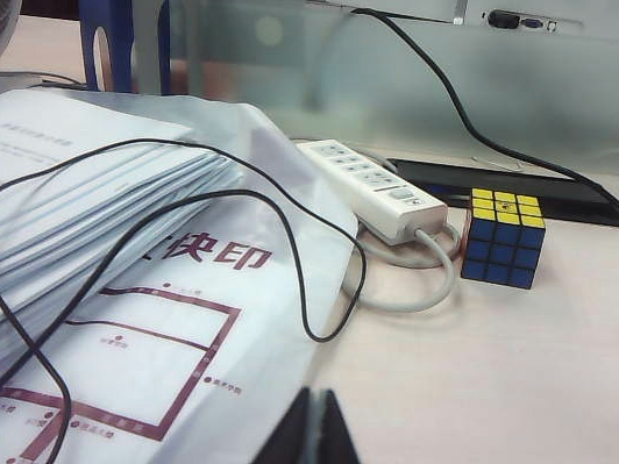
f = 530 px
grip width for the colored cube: 2 inches
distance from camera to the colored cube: 16 inches
